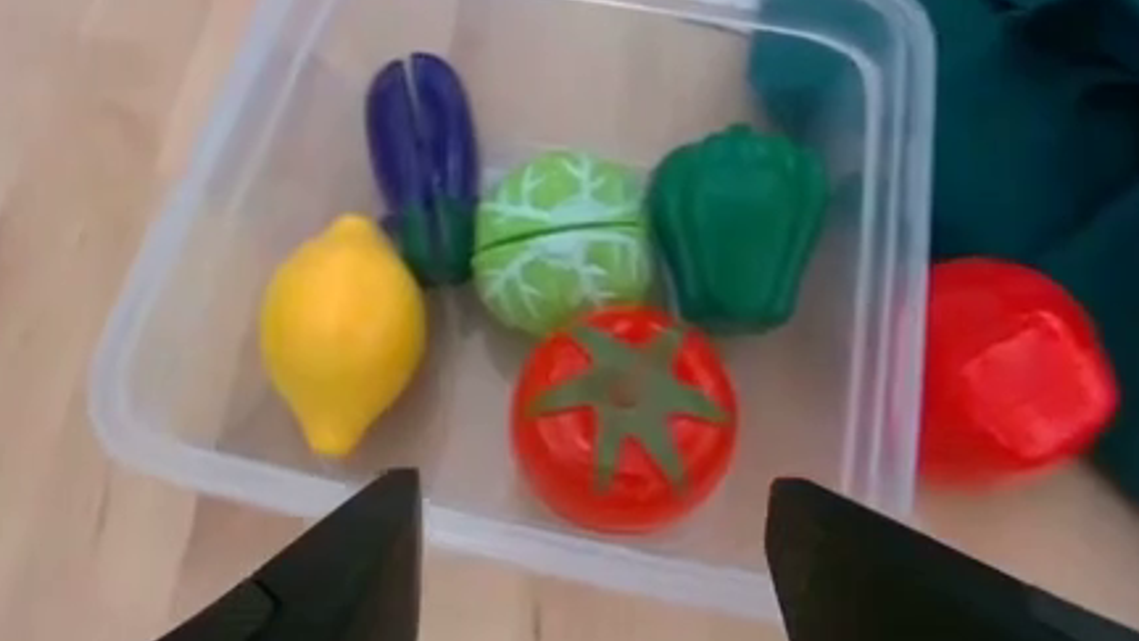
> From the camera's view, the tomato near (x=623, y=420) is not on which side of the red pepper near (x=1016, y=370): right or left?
right
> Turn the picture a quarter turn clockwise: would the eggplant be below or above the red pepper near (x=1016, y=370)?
above
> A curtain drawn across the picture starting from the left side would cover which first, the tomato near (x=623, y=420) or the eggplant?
the eggplant
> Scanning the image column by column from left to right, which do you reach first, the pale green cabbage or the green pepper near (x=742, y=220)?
the pale green cabbage
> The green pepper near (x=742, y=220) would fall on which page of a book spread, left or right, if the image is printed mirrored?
left
